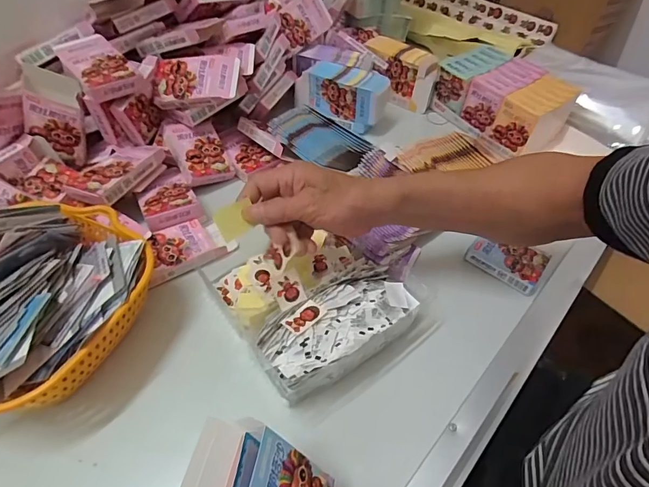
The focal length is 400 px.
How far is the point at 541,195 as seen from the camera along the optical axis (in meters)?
0.378

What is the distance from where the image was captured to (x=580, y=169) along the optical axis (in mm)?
372

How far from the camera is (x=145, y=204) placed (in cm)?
51.6

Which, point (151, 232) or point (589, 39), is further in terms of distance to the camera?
point (589, 39)

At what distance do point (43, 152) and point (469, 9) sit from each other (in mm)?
1002

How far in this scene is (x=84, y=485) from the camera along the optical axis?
13.92 inches

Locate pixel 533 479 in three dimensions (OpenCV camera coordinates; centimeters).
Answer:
(18.9, 21.3, 35.1)

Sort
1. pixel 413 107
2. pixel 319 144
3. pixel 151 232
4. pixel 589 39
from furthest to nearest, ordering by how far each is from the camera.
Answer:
pixel 589 39 > pixel 413 107 > pixel 319 144 > pixel 151 232

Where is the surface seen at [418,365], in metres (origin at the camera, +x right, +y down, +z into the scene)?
(0.103, 0.132, 0.426)

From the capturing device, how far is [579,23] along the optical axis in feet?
2.994

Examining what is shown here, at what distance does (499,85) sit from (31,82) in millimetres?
676

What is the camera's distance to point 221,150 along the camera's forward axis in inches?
23.87

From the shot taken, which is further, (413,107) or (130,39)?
(413,107)

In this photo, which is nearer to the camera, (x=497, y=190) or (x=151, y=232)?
(x=497, y=190)

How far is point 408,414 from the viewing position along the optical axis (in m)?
0.395

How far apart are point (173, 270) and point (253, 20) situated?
379 mm

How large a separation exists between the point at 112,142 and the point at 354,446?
500 mm

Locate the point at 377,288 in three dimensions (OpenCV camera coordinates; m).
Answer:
(0.059, 0.049, 0.435)

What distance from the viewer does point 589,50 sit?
97.5 cm

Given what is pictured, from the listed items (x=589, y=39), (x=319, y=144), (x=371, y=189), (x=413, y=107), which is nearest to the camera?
(x=371, y=189)

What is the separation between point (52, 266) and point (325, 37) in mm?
596

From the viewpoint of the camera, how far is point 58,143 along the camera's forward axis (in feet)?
1.818

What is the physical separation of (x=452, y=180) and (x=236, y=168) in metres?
0.335
